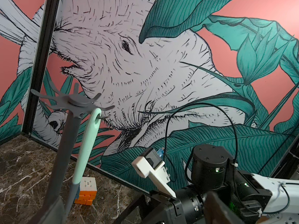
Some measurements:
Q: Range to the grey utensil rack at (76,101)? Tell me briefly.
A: 0.212 metres from the camera.
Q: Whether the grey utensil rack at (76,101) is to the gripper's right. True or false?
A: False.
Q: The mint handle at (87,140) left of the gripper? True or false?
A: True.
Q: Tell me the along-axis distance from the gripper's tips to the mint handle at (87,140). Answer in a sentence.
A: I'd say 0.111 metres.
